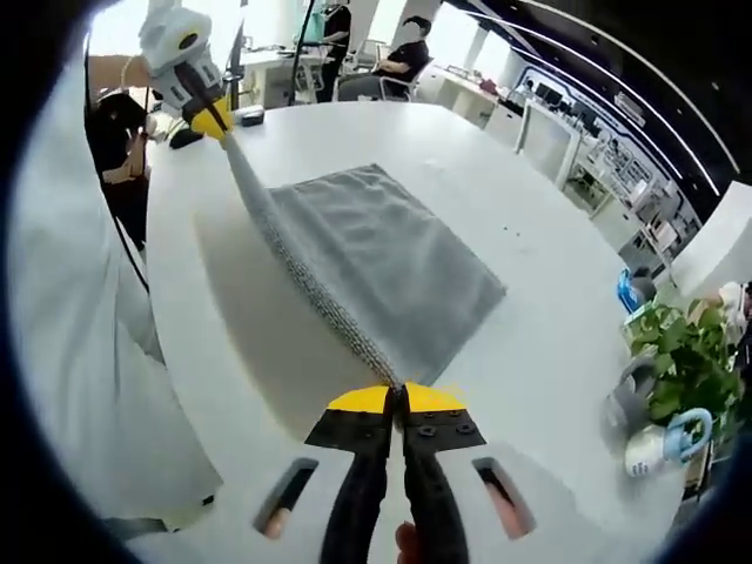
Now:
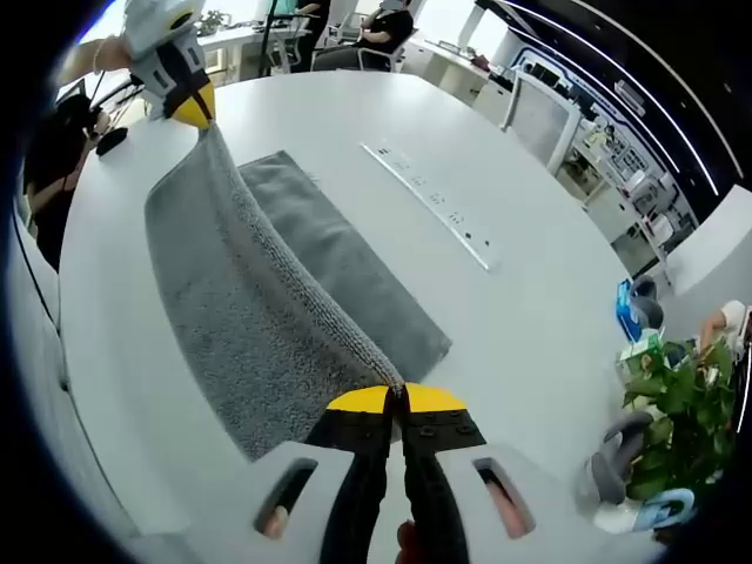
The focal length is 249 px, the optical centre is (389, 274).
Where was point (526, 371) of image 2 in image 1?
[554, 313]
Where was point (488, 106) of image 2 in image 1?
[499, 130]
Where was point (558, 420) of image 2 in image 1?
[582, 351]
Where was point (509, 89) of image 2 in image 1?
[518, 113]
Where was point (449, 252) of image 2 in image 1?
[495, 236]
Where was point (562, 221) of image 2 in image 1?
[568, 223]
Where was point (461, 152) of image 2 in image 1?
[490, 172]
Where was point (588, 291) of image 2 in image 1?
[592, 272]
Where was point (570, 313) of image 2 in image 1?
[579, 283]
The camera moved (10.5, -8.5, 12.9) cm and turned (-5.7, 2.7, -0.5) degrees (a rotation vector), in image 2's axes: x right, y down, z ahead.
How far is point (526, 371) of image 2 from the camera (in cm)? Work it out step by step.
Match in image 1: (554, 313)
Lens distortion: too large to triangulate
Estimated depth: about 25.1 cm
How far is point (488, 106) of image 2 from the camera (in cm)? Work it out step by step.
Match in image 1: (499, 130)
Lens distortion: too large to triangulate
Estimated depth: about 196.1 cm
